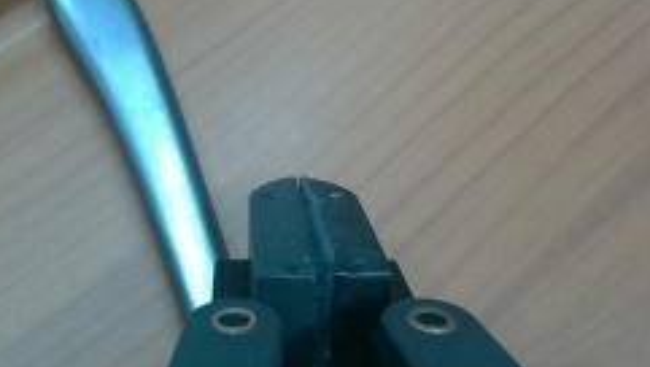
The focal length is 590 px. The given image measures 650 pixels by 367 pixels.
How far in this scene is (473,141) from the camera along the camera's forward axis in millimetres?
137

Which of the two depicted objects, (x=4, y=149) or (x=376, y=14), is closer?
(x=4, y=149)

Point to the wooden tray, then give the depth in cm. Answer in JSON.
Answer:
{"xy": [543, 101], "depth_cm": 14.7}

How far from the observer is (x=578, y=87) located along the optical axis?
0.498 ft

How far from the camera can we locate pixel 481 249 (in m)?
0.13

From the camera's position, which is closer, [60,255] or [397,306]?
[397,306]

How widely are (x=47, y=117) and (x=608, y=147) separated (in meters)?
0.12

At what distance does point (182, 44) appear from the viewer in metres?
0.13

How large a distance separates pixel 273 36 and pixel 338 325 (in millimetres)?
81

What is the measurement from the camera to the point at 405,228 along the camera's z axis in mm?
124

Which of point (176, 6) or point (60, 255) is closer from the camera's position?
point (60, 255)

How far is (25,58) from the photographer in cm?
12.0

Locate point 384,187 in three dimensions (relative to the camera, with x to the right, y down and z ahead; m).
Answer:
(0.012, 0.001, 0.127)

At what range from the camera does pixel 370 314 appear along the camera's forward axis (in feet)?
0.26

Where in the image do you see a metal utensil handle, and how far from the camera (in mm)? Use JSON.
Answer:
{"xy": [130, 101], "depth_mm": 110}

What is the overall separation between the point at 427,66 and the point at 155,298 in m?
0.08

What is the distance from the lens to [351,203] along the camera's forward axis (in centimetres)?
9.6

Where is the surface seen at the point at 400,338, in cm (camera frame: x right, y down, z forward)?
(0.9, 1.8, 7.1)

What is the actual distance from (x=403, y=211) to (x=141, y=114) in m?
0.06
